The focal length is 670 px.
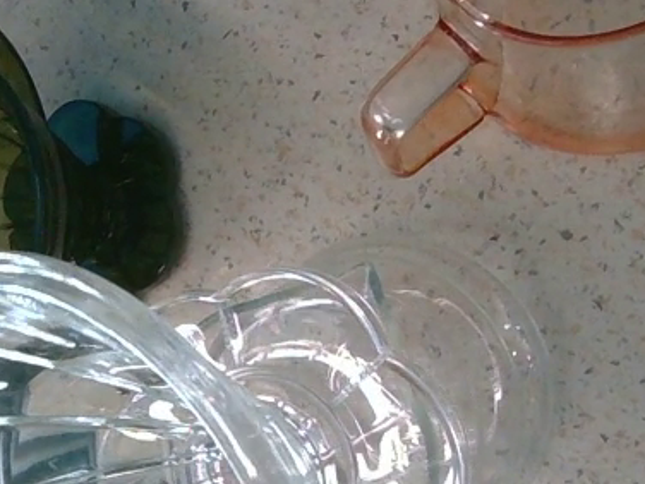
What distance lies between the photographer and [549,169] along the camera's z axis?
223 millimetres

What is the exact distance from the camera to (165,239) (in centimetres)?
28.1

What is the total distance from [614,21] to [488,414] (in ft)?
0.436

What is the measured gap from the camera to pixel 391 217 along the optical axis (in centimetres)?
24.6

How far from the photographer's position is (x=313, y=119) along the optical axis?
260mm

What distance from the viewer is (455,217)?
237 mm

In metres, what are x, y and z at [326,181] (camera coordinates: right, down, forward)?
(0.001, -0.022, 0.257)

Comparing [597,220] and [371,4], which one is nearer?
[597,220]

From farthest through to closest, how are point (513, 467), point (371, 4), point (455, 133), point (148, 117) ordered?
point (148, 117) → point (371, 4) → point (513, 467) → point (455, 133)

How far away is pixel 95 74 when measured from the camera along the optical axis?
0.306 m

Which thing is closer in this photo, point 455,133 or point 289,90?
point 455,133

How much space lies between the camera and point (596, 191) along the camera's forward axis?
21.7cm

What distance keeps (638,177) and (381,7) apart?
10.6cm

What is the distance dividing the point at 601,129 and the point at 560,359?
0.244ft

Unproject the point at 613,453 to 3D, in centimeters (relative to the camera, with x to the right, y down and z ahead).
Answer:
(9.4, 6.9, 21.4)

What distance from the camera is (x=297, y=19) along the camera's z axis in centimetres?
26.2
